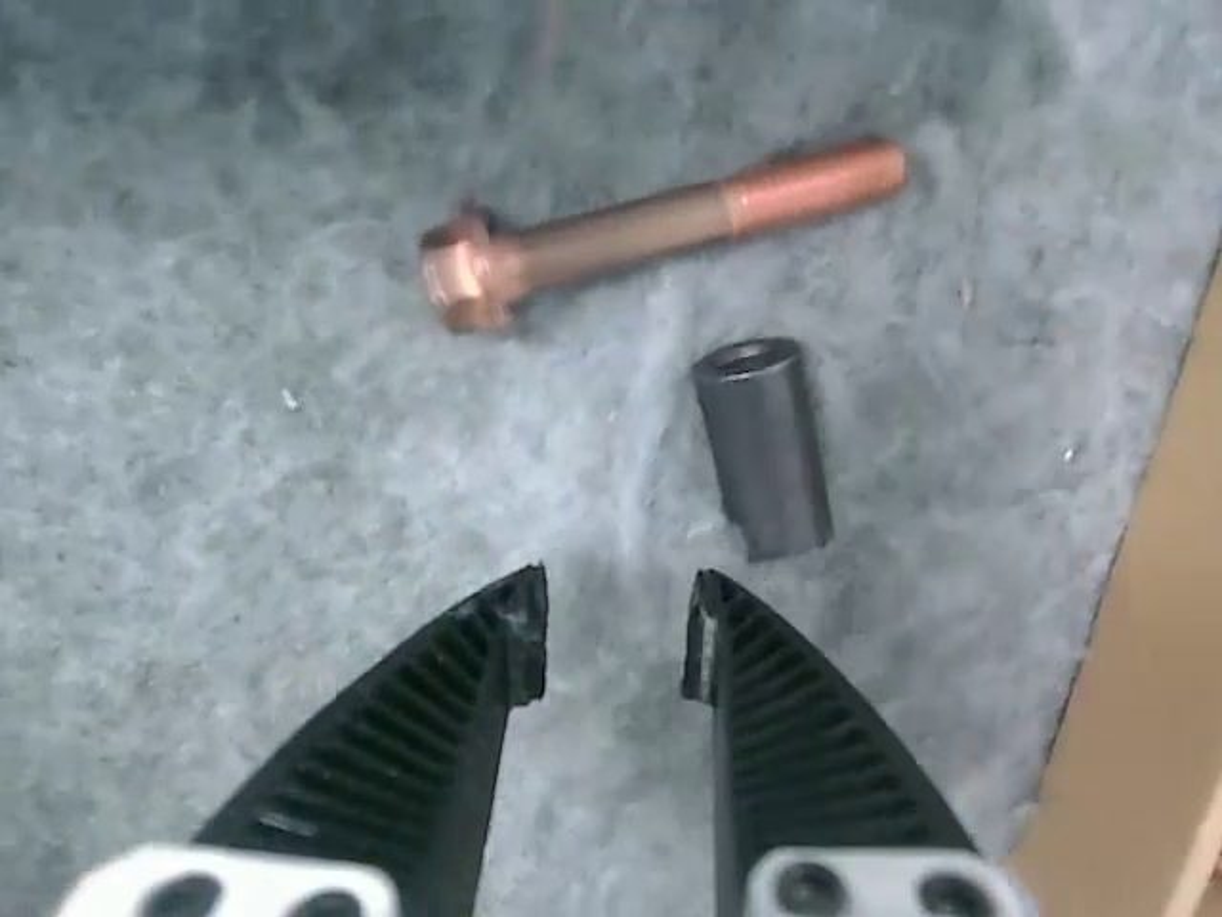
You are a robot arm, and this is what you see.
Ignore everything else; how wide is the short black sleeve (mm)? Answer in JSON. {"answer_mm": 18}
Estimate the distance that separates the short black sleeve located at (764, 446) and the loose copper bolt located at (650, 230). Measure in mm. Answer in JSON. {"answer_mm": 40}
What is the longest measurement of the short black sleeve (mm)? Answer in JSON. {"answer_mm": 39}
